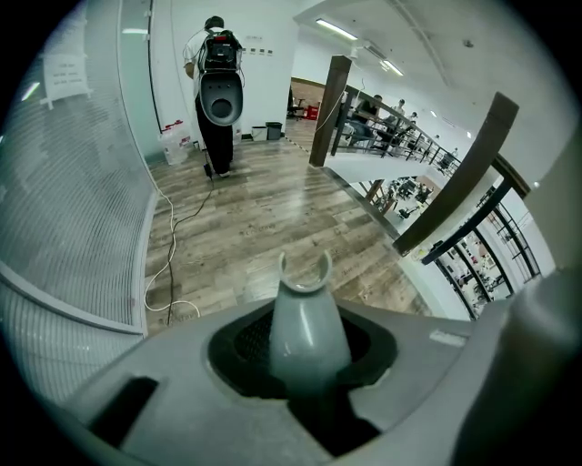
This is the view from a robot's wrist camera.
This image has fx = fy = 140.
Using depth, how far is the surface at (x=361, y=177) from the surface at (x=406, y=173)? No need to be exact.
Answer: 2.7 m
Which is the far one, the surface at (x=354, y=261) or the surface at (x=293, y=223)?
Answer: the surface at (x=293, y=223)
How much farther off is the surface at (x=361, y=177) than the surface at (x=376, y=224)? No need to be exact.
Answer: 1.2 m
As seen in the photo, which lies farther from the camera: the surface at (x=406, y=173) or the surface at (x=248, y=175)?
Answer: the surface at (x=406, y=173)
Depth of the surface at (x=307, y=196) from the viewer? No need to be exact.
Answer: 1.4 m
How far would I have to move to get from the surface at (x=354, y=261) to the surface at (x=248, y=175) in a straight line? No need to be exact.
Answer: 1.4 m
